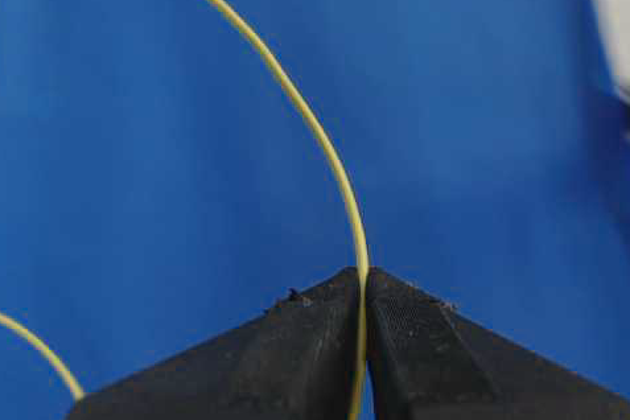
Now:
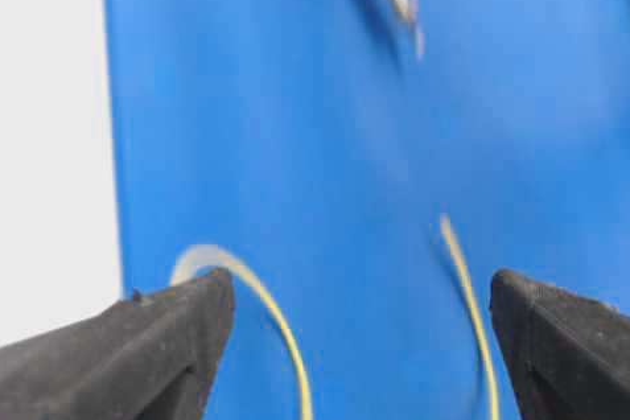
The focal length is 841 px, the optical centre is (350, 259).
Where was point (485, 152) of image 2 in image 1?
[415, 198]
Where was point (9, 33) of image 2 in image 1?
out of view
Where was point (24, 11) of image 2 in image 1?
out of view
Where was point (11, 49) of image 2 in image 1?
out of view
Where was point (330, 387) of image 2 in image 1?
out of view
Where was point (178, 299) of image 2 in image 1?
on the gripper
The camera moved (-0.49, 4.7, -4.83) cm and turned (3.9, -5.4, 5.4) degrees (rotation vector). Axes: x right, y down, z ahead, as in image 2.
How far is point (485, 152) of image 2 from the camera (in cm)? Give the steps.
In image 1: (415, 198)
Lens distortion: small
Without the rotation = (415, 198) rotated by (-3.9, 5.4, -5.4) degrees = (492, 245)
Shift in y = 245 − 152 = 93 px
Pixels from centre = 245 − 259 = -14 px
Depth = (focal length × move down − pixels from centre × move ahead) ÷ shift = (841 × 4.7 − (-14) × (-4.83)) ÷ 93 = (3952.7 − 67.62) ÷ 93 = 3885.08 ÷ 93 = 41.8 cm
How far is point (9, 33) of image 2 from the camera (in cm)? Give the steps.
In image 1: out of view, so can't triangulate
Depth by eye ≈ 38.3 cm
